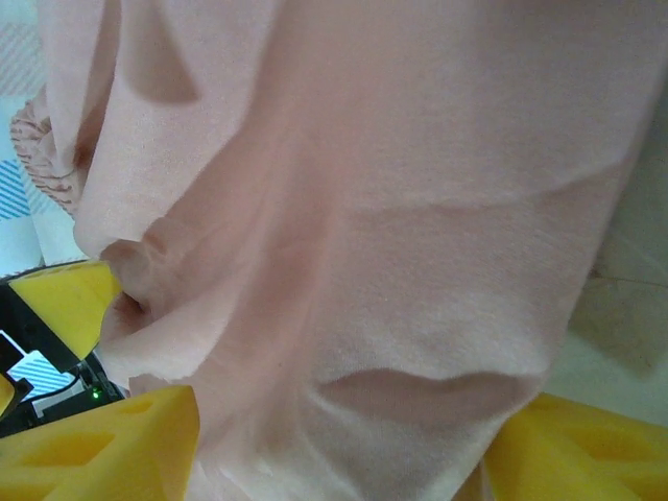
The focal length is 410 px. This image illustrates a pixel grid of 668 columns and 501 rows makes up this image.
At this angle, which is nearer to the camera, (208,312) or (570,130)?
(570,130)

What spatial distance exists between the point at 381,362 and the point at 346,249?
0.075ft

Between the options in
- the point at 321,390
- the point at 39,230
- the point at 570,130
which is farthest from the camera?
the point at 39,230

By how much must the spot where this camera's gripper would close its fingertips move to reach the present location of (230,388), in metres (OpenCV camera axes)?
(-0.034, 0.010, 0.041)

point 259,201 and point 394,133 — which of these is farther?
point 259,201

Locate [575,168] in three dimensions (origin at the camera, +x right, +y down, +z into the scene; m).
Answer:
(0.039, -0.013, 0.065)

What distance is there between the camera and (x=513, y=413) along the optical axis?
72 mm

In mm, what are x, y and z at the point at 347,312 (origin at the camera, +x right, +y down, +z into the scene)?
(4, 12, 82)

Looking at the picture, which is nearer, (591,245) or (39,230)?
(591,245)

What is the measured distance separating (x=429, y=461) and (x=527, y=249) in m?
0.042

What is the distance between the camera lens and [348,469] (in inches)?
3.24

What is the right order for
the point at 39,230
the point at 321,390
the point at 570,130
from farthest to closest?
the point at 39,230, the point at 321,390, the point at 570,130

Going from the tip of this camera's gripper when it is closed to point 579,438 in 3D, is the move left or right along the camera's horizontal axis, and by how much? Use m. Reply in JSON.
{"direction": "right", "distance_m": 0.041}

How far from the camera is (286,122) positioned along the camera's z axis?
10.3 centimetres

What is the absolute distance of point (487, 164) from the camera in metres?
0.067

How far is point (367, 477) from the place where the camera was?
80 millimetres

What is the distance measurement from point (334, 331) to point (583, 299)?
0.051 m

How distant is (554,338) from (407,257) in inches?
1.12

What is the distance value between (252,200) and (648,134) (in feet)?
0.301

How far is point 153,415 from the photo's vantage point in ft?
0.247

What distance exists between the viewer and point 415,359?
0.247ft

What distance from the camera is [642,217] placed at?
71mm

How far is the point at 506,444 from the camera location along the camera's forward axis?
79mm

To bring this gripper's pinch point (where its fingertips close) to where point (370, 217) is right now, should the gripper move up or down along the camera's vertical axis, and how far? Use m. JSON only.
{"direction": "up", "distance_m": 0.042}

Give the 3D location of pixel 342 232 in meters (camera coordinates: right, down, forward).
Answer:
(0.003, -0.004, 0.083)

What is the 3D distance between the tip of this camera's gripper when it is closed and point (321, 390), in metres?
0.012

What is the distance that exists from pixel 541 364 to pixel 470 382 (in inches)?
0.48
